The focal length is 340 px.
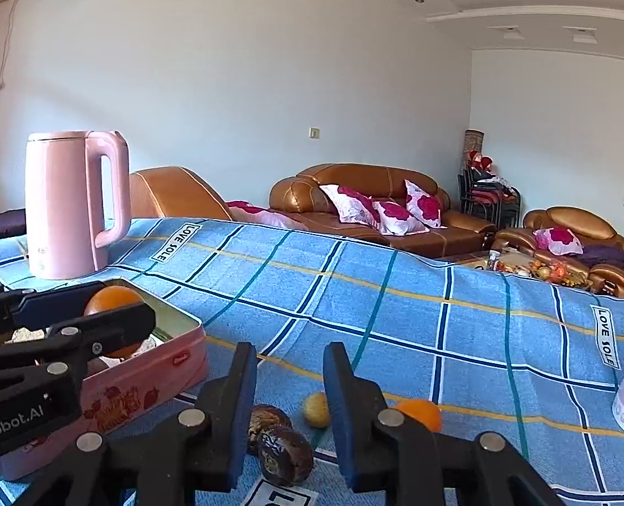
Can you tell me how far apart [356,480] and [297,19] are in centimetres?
311.3

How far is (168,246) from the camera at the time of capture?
48.5 cm

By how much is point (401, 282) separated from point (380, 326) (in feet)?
0.260

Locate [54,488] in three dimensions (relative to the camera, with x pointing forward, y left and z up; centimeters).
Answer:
(4.2, 5.2, -4.9)

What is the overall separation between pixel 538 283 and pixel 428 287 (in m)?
0.164

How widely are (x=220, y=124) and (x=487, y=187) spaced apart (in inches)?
116.39

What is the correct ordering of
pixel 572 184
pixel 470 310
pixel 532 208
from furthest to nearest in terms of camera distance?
pixel 532 208
pixel 572 184
pixel 470 310

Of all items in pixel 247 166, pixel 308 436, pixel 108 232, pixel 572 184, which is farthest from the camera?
pixel 572 184

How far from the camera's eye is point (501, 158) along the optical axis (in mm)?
3774

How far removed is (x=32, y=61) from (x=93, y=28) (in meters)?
0.476

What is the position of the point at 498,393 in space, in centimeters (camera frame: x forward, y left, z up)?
(25.4, -17.1, -12.4)

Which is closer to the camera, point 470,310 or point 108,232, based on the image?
point 470,310

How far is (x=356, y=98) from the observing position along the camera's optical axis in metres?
2.976

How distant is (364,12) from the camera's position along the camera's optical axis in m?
2.745

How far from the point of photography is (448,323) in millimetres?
352

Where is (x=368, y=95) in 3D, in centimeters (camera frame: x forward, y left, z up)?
(304.4, -57.3, 153.6)

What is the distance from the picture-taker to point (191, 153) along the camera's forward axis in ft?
7.493

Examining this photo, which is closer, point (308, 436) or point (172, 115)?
point (308, 436)

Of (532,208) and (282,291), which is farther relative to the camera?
(532,208)

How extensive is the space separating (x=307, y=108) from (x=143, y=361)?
2.840m

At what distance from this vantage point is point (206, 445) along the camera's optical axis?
0.219 ft

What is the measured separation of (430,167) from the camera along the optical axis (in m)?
3.771

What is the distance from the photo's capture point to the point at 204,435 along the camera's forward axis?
0.069 metres
